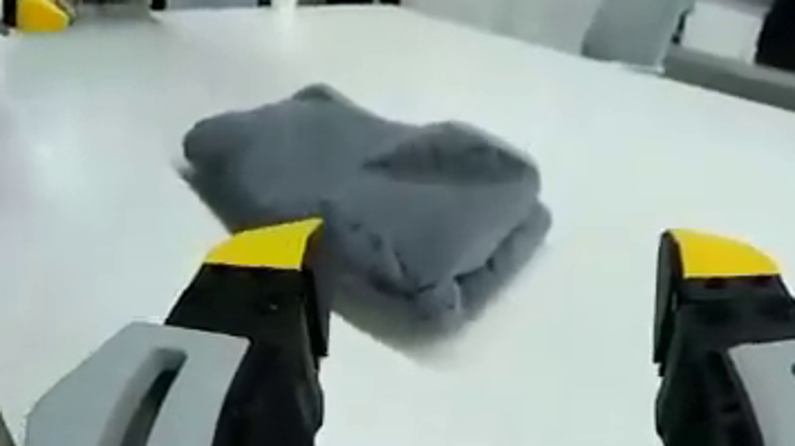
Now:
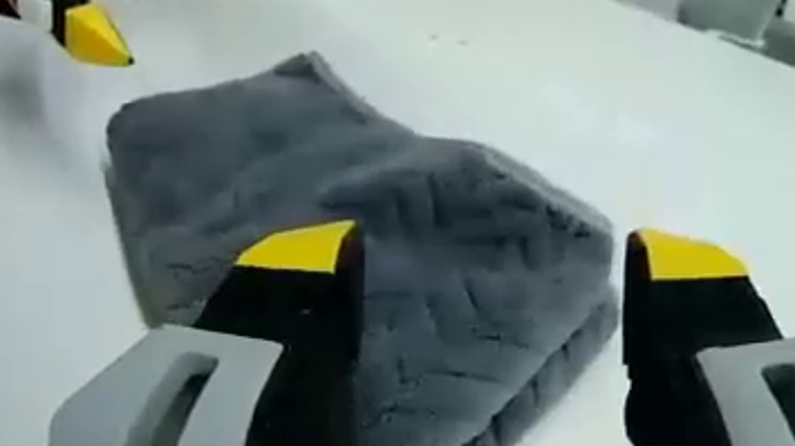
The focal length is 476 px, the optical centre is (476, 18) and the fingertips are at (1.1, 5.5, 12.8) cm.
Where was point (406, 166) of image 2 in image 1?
[414, 138]
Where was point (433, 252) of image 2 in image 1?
[437, 183]
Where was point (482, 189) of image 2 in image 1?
[462, 146]
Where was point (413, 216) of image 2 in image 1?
[420, 165]
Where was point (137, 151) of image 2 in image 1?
[215, 153]
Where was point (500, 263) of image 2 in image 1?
[474, 186]
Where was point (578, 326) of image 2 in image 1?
[521, 221]
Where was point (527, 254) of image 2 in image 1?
[492, 180]
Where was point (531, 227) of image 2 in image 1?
[493, 165]
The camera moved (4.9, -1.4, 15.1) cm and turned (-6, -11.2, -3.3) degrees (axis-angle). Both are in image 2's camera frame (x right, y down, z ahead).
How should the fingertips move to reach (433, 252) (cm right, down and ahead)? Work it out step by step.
Same point in image 1: (437, 183)
Lens distortion: large, but it mostly cancels out here
Without the rotation = (437, 183) rotated by (6, 11.2, 3.3) degrees = (522, 129)
Shift in y = 129 − 252 = -123 px
Pixels from centre = 129 − 18 = 111 px
Depth = (focal length × move down − pixels from centre × move ahead) ÷ shift = (476 × (-1.4) − 111 × 15.1) ÷ (-123) = (-666.4 − 1676.1) ÷ (-123) = -2342.5 ÷ (-123) = 19.0 cm
Right of the camera ≈ -1.9 cm
Down from the camera ≈ 10.2 cm
Offset = (right, down, depth) − fingertips = (-1.9, 10.2, 19.0) − (1.1, 5.5, 12.8) = (-3.0, 4.7, 6.2) cm
Between the fingers? no
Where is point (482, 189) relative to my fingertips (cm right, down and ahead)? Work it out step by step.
Same point in image 1: (462, 146)
Lens distortion: small
Without the rotation = (462, 146) rotated by (6, 11.2, 3.3) degrees = (549, 97)
Shift in y = 97 − 189 = -92 px
Pixels from centre = 97 − 18 = 79 px
Depth = (focal length × move down − pixels from centre × move ahead) ÷ shift = (476 × (-1.4) − 79 × 15.1) ÷ (-92) = (-666.4 − 1192.9) ÷ (-92) = -1859.3 ÷ (-92) = 20.2 cm
Right of the camera ≈ 0.3 cm
Down from the camera ≈ 7.6 cm
Offset = (right, down, depth) − fingertips = (0.3, 7.6, 20.2) − (1.1, 5.5, 12.8) = (-0.8, 2.1, 7.4) cm
Between the fingers? no
